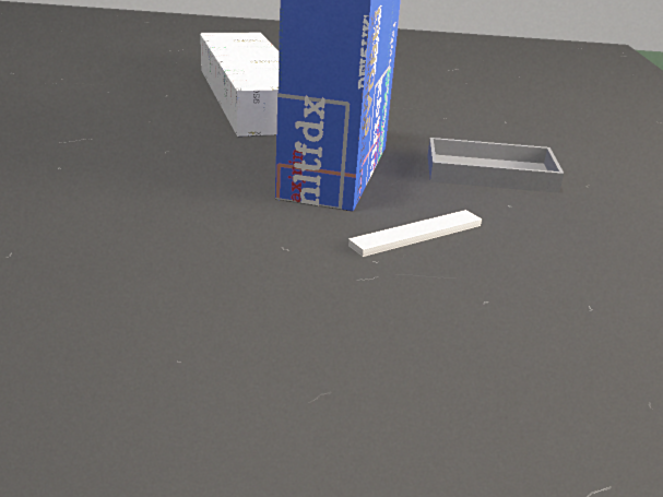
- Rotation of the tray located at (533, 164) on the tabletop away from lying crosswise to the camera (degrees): 5 deg
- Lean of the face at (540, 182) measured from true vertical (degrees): 0 deg
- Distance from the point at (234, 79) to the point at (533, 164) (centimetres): 20.5 centimeters
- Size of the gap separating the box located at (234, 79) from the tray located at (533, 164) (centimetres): 8.1 centimeters
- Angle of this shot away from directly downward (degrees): 62 deg
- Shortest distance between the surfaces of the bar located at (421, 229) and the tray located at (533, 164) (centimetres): 4.5 centimeters
